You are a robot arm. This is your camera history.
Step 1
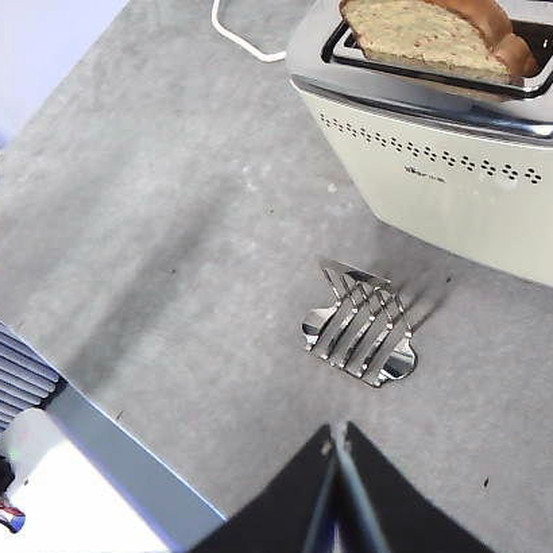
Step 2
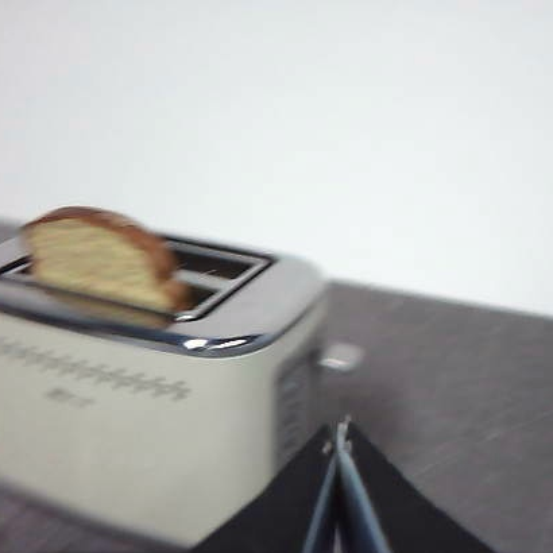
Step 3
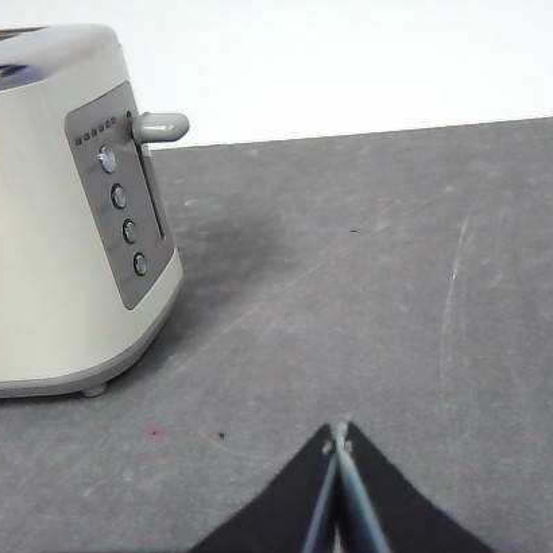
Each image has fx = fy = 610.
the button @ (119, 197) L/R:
Left
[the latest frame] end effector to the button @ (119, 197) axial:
23.4 cm
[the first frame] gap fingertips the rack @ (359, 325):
38.9 cm
